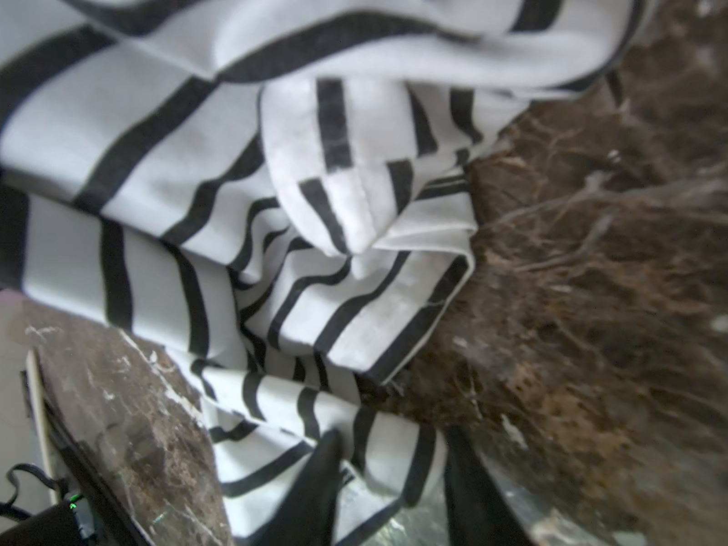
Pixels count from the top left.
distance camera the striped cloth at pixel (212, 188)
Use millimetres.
78 mm.

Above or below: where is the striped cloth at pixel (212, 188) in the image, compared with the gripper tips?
Above.

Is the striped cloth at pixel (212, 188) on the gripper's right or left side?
Left.

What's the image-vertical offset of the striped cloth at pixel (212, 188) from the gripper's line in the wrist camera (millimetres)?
Up by 70 mm.

